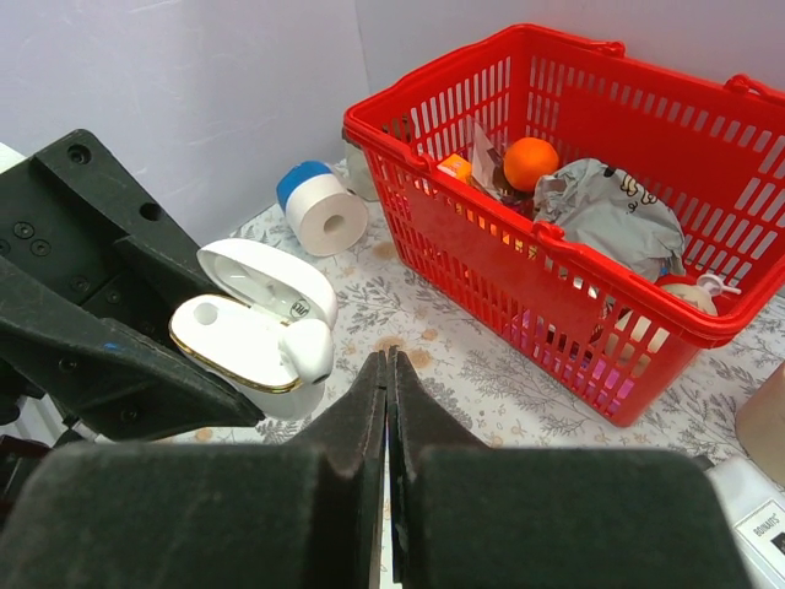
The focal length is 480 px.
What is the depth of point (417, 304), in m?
0.67
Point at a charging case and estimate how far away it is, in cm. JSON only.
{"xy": [229, 334], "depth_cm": 15.0}
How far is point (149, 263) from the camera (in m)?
0.18
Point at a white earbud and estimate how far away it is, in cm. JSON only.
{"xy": [307, 340], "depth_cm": 13.6}
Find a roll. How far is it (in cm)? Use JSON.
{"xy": [325, 215], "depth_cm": 69.2}
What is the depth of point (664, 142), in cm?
57.6
